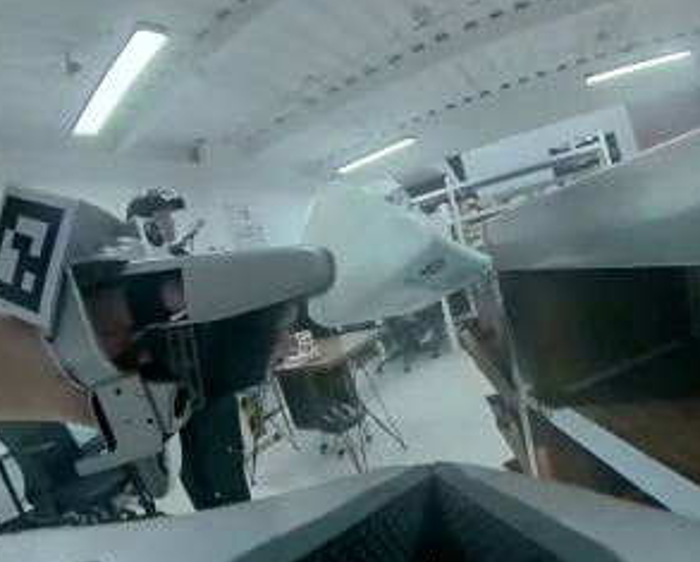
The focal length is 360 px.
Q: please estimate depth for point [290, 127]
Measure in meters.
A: roughly 3.54 m
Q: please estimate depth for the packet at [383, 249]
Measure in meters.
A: roughly 0.19 m
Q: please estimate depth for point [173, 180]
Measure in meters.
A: roughly 3.45 m
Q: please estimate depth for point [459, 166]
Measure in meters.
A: roughly 3.91 m
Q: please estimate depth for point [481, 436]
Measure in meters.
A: roughly 1.90 m
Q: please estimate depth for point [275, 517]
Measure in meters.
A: roughly 0.08 m
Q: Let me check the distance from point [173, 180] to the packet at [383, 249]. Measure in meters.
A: roughly 3.82 m
